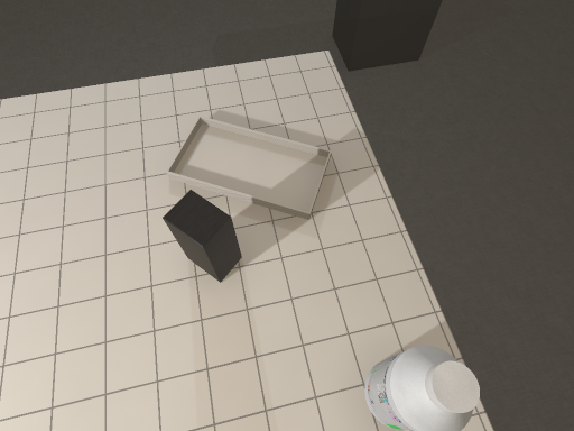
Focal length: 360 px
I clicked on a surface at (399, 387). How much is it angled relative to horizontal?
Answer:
57 degrees
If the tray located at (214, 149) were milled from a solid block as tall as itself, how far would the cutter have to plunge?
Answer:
1.3 cm
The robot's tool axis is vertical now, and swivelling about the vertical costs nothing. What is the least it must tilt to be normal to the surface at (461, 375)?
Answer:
0 degrees
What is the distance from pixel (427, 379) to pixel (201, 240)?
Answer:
20.2 cm
